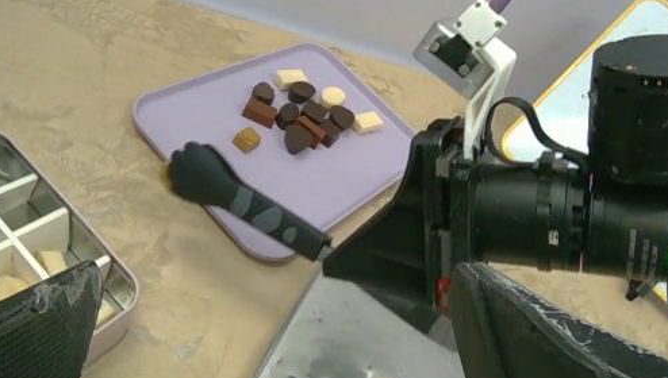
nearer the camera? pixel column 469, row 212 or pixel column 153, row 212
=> Pixel column 469, row 212
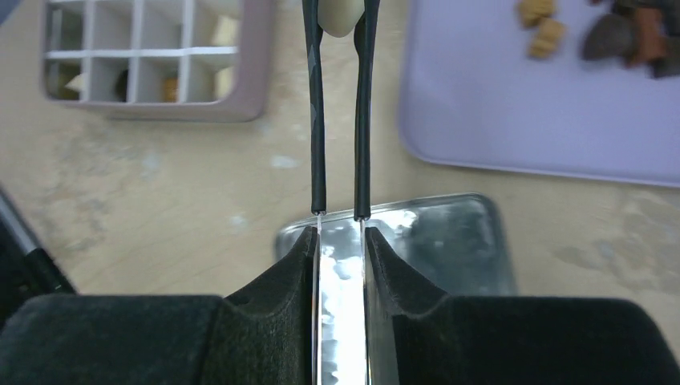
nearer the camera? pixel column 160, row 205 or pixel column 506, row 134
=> Pixel column 506, row 134
